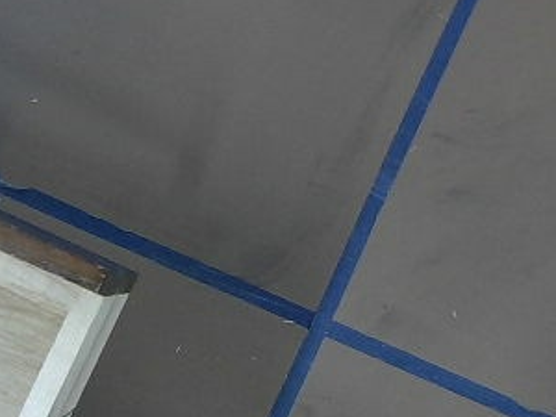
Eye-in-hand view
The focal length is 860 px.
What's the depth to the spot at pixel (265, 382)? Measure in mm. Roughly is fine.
approx. 472 mm
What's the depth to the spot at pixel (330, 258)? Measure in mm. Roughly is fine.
approx. 471 mm
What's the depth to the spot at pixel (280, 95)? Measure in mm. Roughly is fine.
approx. 470 mm
